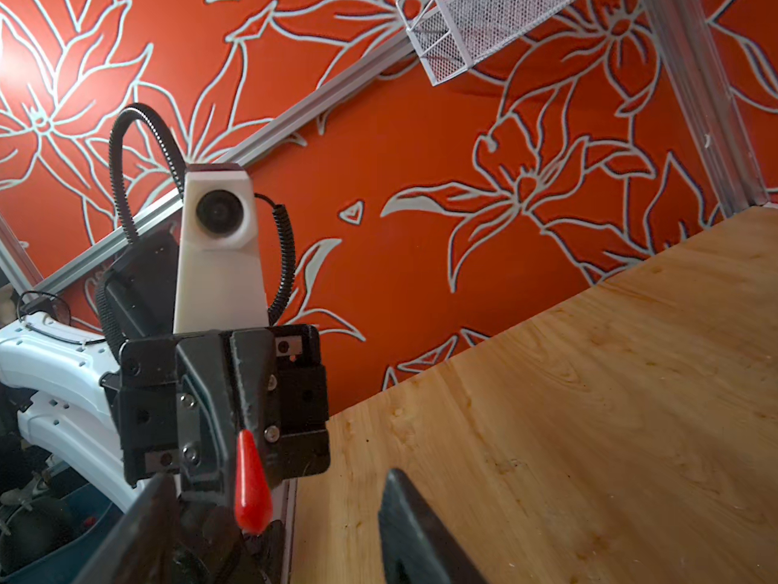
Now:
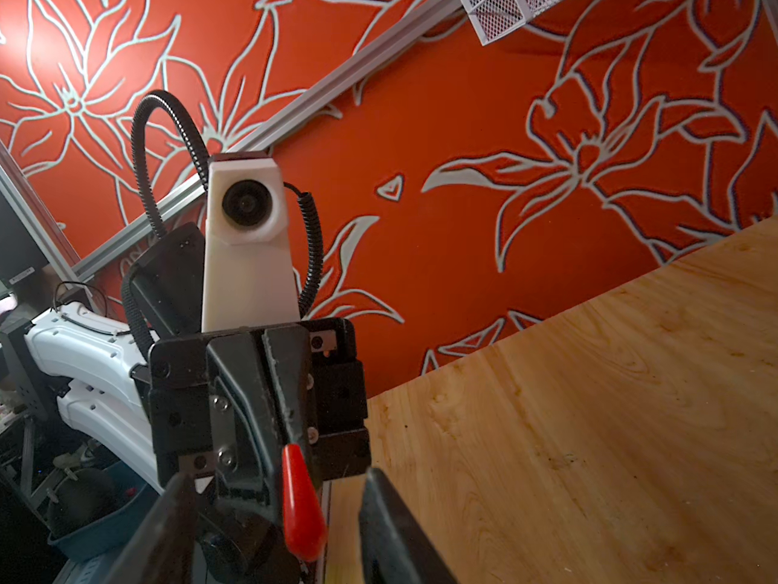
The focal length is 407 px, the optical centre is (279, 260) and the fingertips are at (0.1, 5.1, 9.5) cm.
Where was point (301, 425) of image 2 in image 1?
[258, 420]
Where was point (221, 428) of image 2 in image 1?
[186, 425]
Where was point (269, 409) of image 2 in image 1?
[229, 404]
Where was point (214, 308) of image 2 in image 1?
[186, 311]
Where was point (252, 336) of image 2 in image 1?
[219, 337]
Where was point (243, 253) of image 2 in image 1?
[215, 259]
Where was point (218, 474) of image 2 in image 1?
[183, 470]
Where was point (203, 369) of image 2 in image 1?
[171, 368]
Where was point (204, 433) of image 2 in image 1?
[171, 431]
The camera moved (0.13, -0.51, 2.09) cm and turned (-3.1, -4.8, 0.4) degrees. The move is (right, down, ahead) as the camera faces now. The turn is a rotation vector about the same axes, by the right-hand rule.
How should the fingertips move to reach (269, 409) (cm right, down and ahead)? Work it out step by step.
Match in image 1: (229, 404)
Lens distortion: small
With the camera's turn undone = (229, 404) rotated by (3.1, 4.8, -0.4) degrees = (265, 379)
Parallax in y = 379 - 409 = -30 px
Pixels from centre = 379 - 260 = 119 px
Depth = (focal length * move down - pixels from centre * move ahead) / parallax = (407 * (-0.51) - 119 * 2.09) / (-30) = (-207.57 - 248.71) / (-30) = -456.28 / (-30) = 15.2 cm
Right of the camera: about -0.4 cm
Down from the camera: about 5.2 cm
Offset = (right, down, depth) - fingertips = (-0.4, 5.2, 15.2) - (0.1, 5.1, 9.5) = (-0.5, 0.1, 5.7) cm
Between the fingers? no
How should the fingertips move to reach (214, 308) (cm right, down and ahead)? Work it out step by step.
Match in image 1: (186, 311)
Lens distortion: small, but non-square pixels can throw off triangulation
Estimated depth: about 19.5 cm
Right of the camera: about -3.2 cm
Down from the camera: about 2.1 cm
Offset = (right, down, depth) - fingertips = (-3.2, 2.1, 19.5) - (0.1, 5.1, 9.5) = (-3.3, -3.0, 10.0) cm
Between the fingers? no
